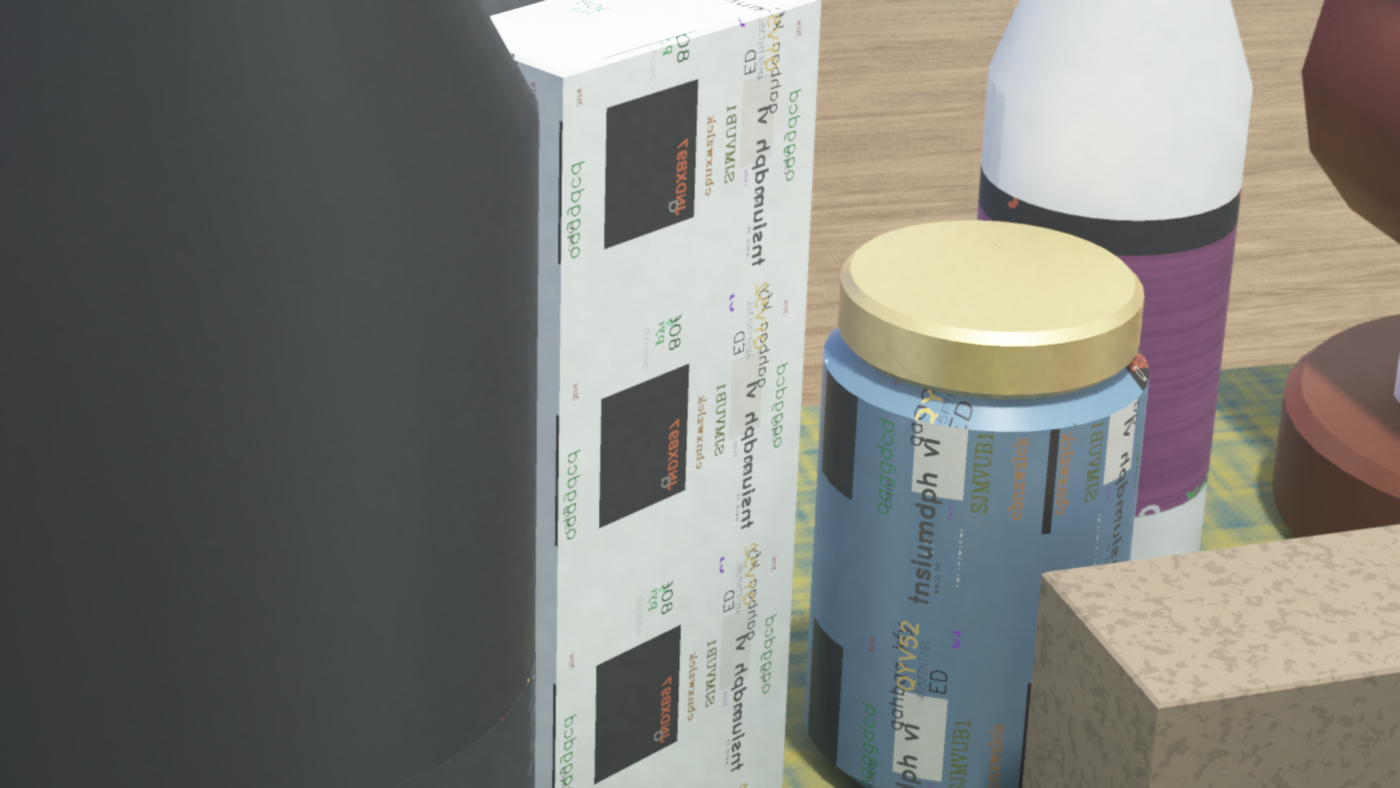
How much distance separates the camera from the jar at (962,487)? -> 24.4 in
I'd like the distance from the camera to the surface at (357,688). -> 14.6 in
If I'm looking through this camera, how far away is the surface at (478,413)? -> 14.6 in
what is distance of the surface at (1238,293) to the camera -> 118.5 in
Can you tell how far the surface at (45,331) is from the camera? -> 13.6 in
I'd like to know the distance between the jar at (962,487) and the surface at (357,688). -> 10.5 in
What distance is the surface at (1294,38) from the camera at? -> 147.5 in
